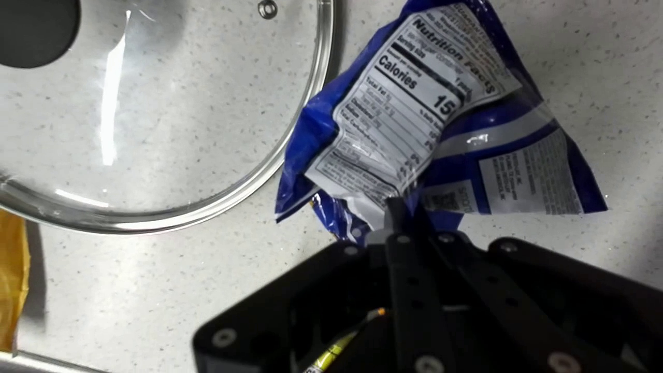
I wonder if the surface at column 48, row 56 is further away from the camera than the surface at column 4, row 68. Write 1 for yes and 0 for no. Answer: 0
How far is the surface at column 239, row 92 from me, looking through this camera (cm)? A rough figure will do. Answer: About 24 cm.
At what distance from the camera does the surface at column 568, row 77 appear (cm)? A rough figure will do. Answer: About 24 cm.
